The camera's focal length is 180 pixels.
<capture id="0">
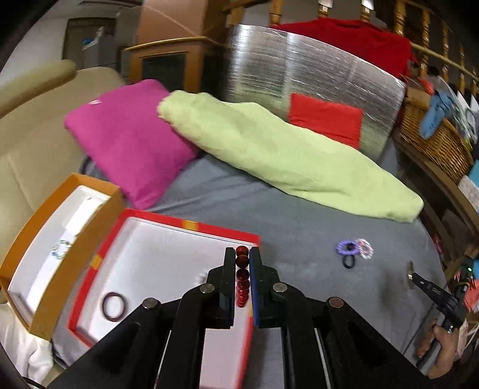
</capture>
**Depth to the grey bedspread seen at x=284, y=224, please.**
15.0 in

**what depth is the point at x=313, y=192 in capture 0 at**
17.8 in

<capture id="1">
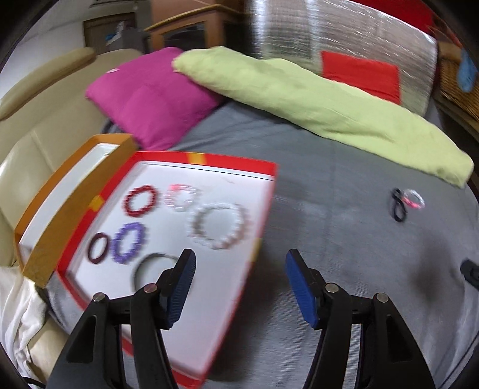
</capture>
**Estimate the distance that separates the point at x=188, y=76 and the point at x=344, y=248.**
19.0 in

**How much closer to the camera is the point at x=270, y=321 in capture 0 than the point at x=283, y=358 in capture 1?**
2.0 in

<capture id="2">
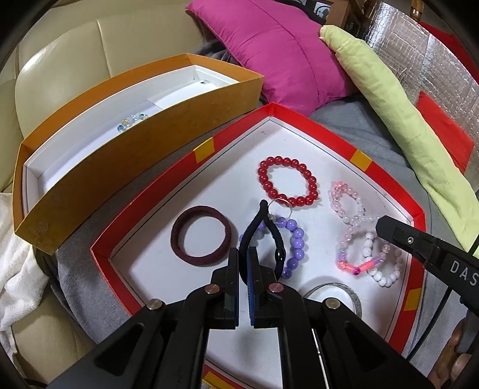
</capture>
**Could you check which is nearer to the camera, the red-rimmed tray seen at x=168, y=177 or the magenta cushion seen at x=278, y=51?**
the red-rimmed tray

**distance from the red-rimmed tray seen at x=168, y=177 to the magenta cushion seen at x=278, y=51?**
10.8 in

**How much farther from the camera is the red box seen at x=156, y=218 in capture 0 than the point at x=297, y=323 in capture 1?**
7.0 in

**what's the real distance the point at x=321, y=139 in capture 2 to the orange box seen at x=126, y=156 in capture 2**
8.7 in

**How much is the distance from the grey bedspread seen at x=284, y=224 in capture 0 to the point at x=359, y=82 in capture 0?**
35.4 in

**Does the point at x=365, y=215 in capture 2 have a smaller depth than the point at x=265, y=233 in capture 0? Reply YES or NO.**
YES

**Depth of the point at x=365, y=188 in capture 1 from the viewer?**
9.6 in

